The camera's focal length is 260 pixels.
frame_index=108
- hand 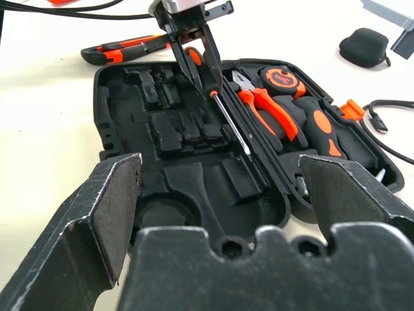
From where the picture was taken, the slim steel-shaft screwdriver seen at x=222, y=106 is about 11.2 inches away.
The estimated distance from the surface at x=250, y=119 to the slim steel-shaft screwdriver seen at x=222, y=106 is 1.3 inches.
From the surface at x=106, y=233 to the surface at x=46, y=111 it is 10.2 inches.
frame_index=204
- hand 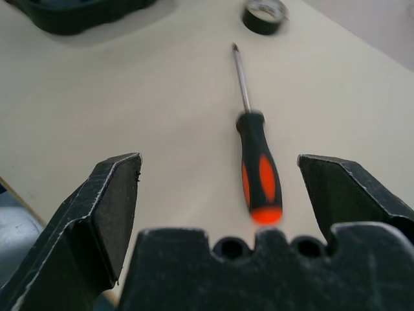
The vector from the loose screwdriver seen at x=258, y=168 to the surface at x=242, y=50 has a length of 5.9 inches.
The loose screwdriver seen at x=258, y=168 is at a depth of 7.6 inches.
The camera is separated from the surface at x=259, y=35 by 11.8 inches.
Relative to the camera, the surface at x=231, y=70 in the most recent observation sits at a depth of 10.2 inches.
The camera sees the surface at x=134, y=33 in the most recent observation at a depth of 10.0 inches.
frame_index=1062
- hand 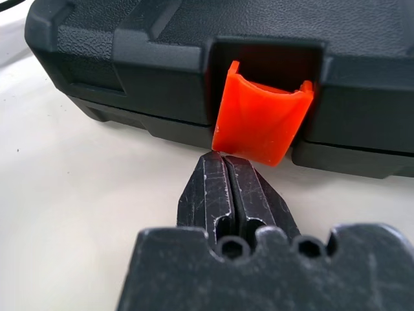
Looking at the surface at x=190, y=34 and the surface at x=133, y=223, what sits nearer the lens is the surface at x=190, y=34.
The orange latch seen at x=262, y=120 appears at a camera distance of 3.1 inches.
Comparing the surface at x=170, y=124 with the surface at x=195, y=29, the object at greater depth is the surface at x=170, y=124.
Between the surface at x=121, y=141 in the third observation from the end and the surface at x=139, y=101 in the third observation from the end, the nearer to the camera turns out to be the surface at x=121, y=141 in the third observation from the end.
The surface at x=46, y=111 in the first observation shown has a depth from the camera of 10.7 inches.
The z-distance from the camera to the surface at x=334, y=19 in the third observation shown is 3.1 inches.
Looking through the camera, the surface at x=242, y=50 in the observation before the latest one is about 11.0 inches away.
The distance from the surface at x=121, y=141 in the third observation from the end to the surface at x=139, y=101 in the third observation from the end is 2.7 inches.
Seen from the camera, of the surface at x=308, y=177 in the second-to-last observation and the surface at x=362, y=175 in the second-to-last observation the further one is the surface at x=308, y=177 in the second-to-last observation.
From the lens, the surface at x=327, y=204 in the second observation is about 3.3 inches away.
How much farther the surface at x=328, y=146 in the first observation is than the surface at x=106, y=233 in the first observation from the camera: 8.2 inches.
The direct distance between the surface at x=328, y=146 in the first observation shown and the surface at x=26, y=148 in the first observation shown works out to 11.8 inches.
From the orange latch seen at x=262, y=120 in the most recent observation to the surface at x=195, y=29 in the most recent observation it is 1.6 inches.
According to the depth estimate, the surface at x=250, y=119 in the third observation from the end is 10.9 inches from the camera.
